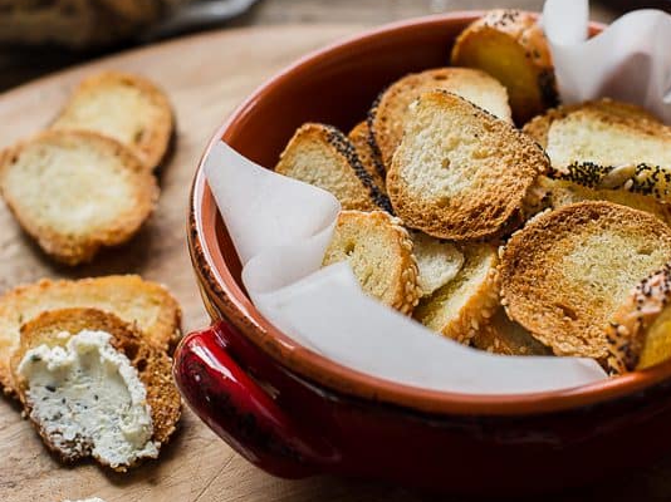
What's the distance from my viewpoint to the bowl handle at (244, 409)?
432 millimetres
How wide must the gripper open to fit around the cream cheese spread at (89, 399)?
34 millimetres
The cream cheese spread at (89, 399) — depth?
487 millimetres
